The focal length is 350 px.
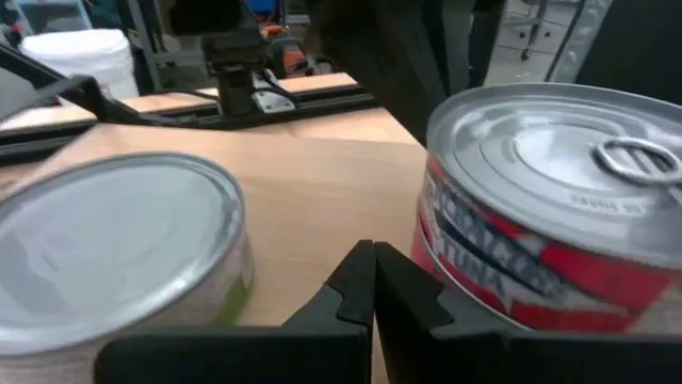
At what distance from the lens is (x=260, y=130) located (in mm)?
527

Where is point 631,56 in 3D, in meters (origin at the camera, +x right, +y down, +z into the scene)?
(0.867, -0.415, 1.023)

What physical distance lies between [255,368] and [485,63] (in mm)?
2063

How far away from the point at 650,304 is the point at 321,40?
13.2 centimetres

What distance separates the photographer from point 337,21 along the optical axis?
13.1 centimetres

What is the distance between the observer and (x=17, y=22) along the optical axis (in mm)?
1779

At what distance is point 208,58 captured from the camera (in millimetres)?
462

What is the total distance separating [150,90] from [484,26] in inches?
82.61

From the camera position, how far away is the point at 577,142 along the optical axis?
9.6 centimetres

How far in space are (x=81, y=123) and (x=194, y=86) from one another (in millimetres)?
2398

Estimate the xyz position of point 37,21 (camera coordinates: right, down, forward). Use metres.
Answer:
(-1.601, -0.906, 1.797)

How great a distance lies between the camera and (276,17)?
3469mm

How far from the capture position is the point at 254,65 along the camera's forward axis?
1.648 ft

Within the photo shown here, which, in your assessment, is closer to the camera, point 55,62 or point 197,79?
point 55,62

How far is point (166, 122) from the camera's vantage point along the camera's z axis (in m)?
0.502

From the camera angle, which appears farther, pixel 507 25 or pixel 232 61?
pixel 507 25

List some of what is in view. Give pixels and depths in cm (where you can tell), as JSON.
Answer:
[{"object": "plain-lidded tin", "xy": [112, 251]}, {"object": "red tin", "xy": [554, 203], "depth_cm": 7.5}]

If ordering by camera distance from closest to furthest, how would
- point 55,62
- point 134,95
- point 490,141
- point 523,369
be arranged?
1. point 523,369
2. point 490,141
3. point 55,62
4. point 134,95
